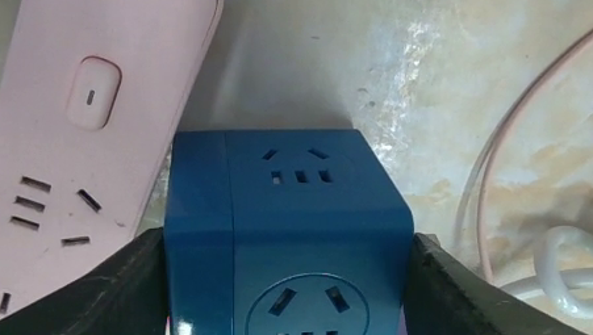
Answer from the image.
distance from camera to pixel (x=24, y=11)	5 inches.
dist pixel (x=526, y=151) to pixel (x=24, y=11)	6 inches.
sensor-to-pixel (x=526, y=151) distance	8 inches.
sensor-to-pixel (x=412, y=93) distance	7 inches.
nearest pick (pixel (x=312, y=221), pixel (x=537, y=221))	Pixel (x=312, y=221).
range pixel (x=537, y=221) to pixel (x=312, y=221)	5 inches.
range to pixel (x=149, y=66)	5 inches.
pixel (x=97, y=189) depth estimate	6 inches.
